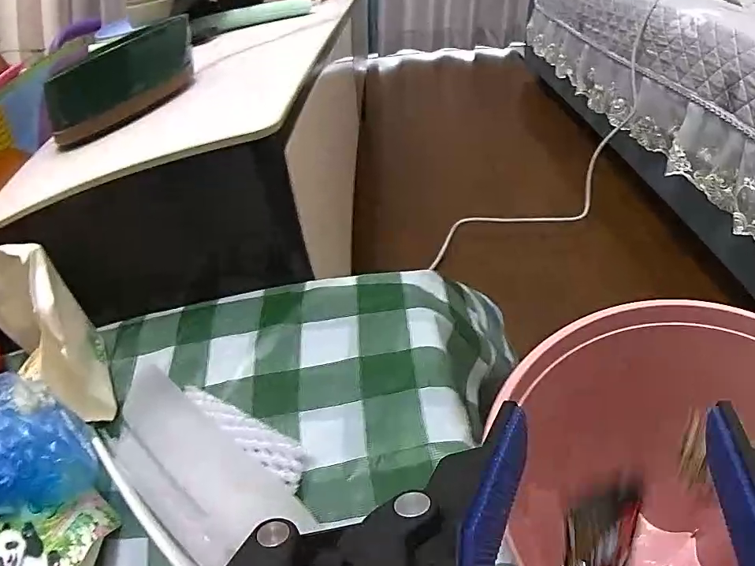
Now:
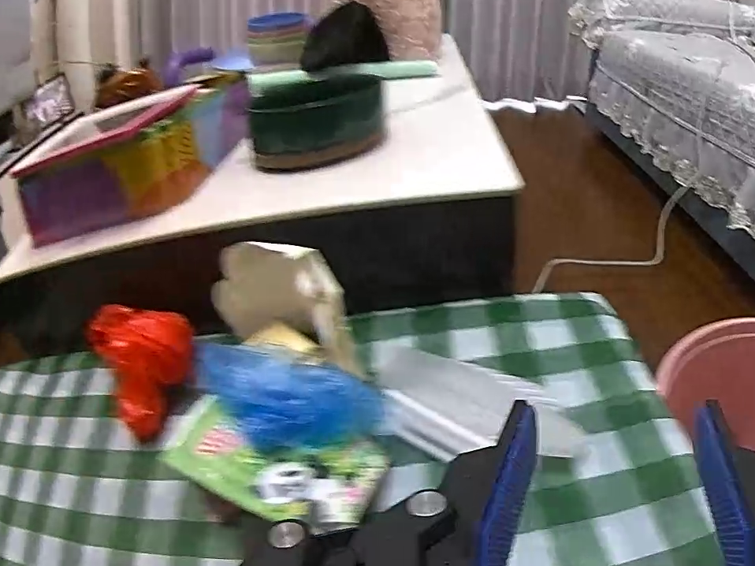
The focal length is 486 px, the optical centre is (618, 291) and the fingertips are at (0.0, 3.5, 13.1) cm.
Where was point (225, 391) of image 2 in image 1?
out of view
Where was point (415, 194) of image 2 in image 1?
[158, 154]
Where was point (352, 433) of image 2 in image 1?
[64, 497]
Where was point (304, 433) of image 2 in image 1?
[19, 496]
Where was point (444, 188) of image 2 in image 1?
[188, 144]
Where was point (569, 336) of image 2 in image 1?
[355, 345]
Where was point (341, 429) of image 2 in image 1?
[56, 490]
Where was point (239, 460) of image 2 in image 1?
out of view
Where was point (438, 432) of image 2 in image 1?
[150, 499]
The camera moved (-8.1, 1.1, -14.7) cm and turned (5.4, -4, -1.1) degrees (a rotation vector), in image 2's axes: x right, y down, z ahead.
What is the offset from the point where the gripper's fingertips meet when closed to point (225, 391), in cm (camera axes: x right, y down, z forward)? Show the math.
Same point in image 1: out of view, so can't triangulate
Estimated depth: about 19.2 cm
Right of the camera: about -21.0 cm
Down from the camera: about 5.3 cm
From the fingertips = (right, down, depth) - fingertips = (-21.0, 5.3, 19.2) - (0.0, 3.5, 13.1) = (-21.0, 1.8, 6.1) cm
Is that point where the fingertips would close? no
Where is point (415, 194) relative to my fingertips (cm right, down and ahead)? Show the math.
Same point in image 1: (158, 154)
Lens distortion: too large to triangulate
Estimated depth: about 32.5 cm
Right of the camera: about -14.7 cm
Down from the camera: about -7.0 cm
From the fingertips = (right, down, depth) - fingertips = (-14.7, -7.0, 32.5) - (0.0, 3.5, 13.1) = (-14.7, -10.5, 19.4) cm
Is that point where the fingertips would close? no
